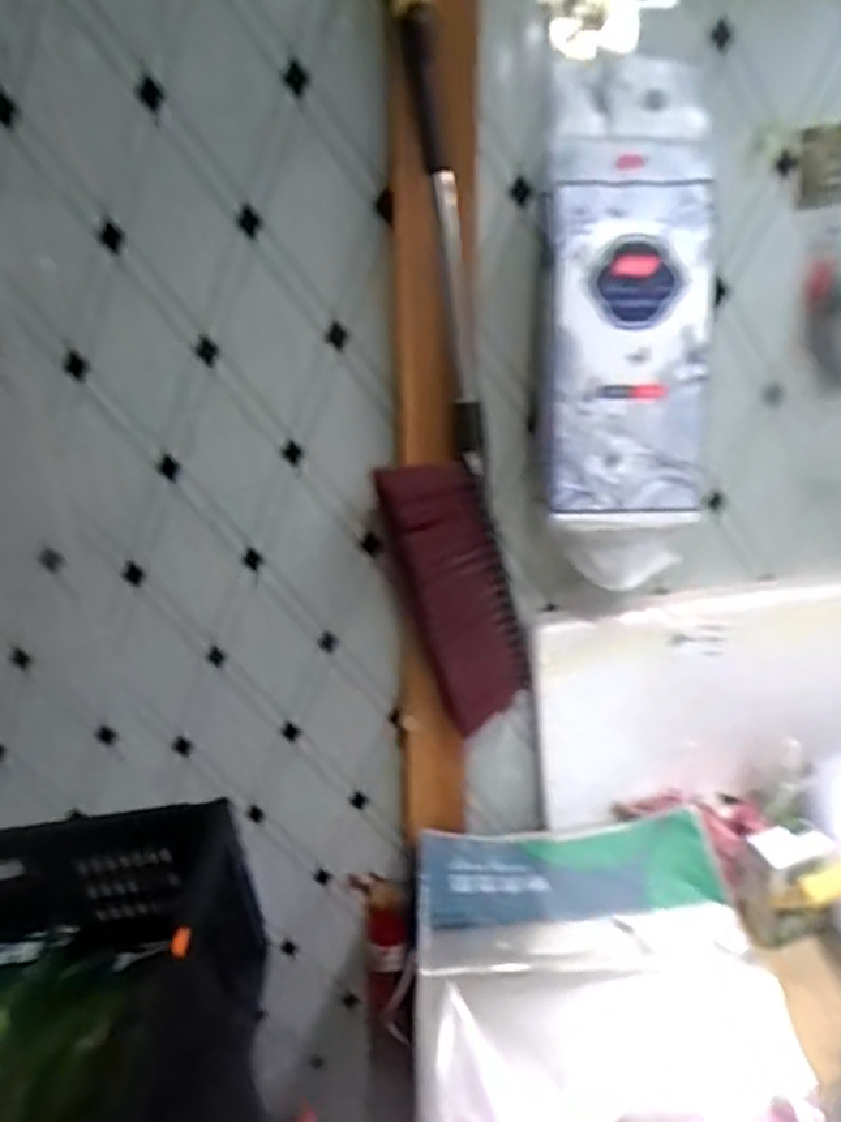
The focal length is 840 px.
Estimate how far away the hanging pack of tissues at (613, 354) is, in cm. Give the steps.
Edge pixels: (640, 54), (613, 591)
True size ~ 45.0 cm
Apparent size = sqrt((640 - 613)**2 + (591 - 54)**2) = 538 px
Depth = focal length * true size / apparent size = 840 * 45.0 / 538 = 70.3 cm
